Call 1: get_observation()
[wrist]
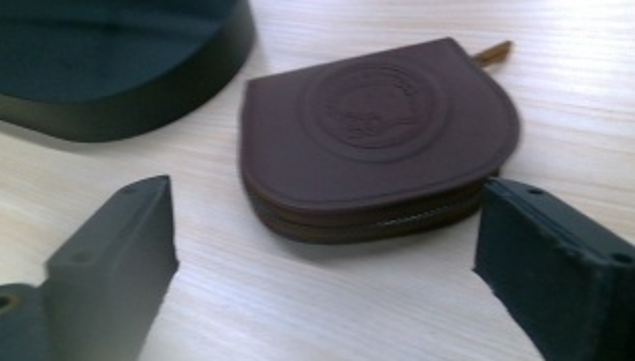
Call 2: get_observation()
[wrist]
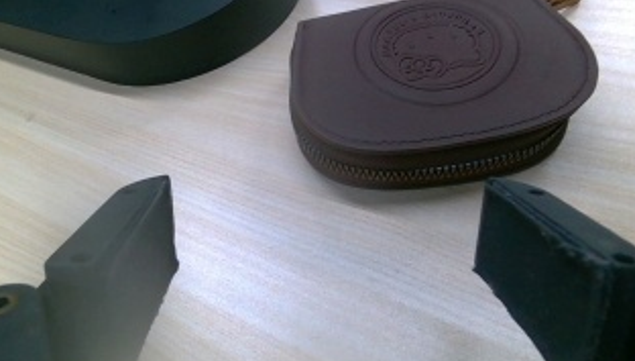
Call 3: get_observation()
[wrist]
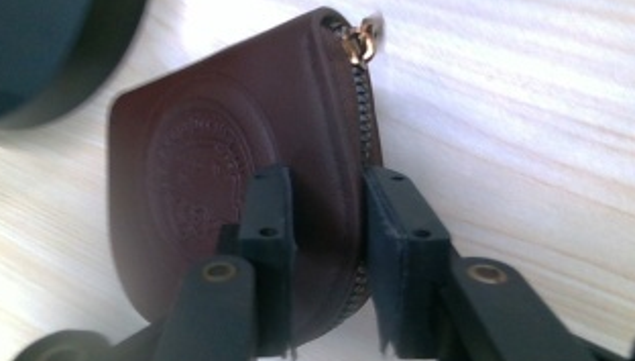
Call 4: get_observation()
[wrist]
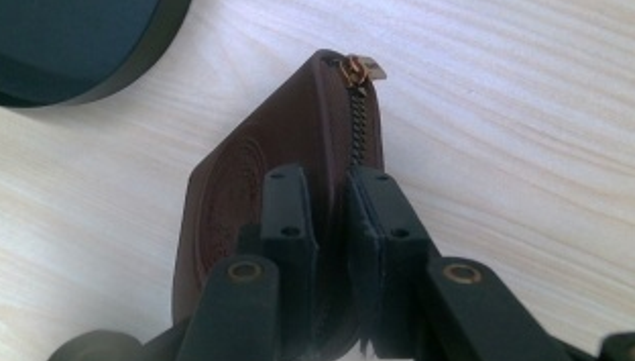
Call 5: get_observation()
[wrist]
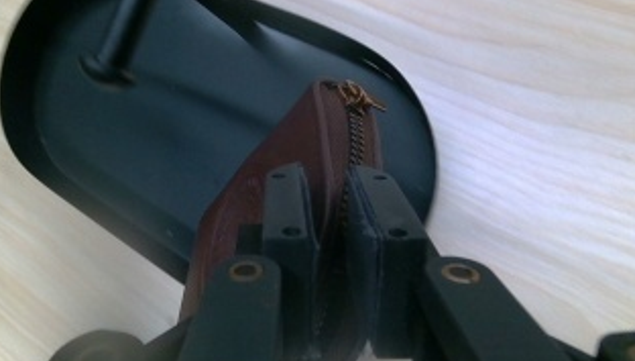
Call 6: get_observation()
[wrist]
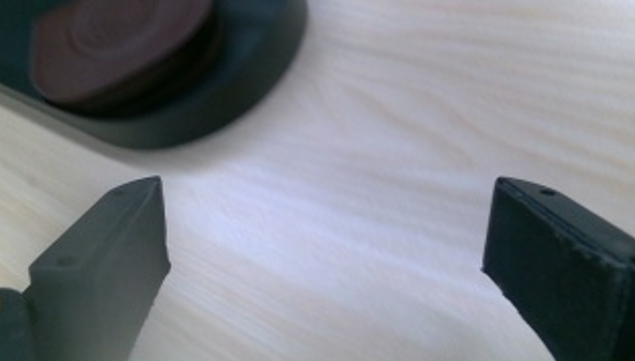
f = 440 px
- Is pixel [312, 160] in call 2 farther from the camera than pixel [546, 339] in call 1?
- yes
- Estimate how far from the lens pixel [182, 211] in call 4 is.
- approx. 219 millimeters
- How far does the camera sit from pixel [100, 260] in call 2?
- approx. 65 millimeters
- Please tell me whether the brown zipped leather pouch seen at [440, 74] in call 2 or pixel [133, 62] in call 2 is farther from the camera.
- pixel [133, 62] in call 2
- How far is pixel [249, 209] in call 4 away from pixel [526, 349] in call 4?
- approx. 122 millimeters
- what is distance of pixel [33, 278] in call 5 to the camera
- approx. 291 millimeters
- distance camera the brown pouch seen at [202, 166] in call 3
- approx. 135 millimeters
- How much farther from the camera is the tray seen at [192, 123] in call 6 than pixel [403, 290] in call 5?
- 123 millimeters
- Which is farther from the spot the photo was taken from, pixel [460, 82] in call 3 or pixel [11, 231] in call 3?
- pixel [11, 231] in call 3
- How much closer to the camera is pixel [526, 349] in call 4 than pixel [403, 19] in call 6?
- 165 millimeters
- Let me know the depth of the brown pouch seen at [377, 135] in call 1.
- approx. 171 millimeters
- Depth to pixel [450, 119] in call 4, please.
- approx. 208 millimeters
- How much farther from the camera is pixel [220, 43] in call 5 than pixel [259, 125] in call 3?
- 148 millimeters
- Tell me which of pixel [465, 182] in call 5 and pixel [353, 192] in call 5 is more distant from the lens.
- pixel [465, 182] in call 5
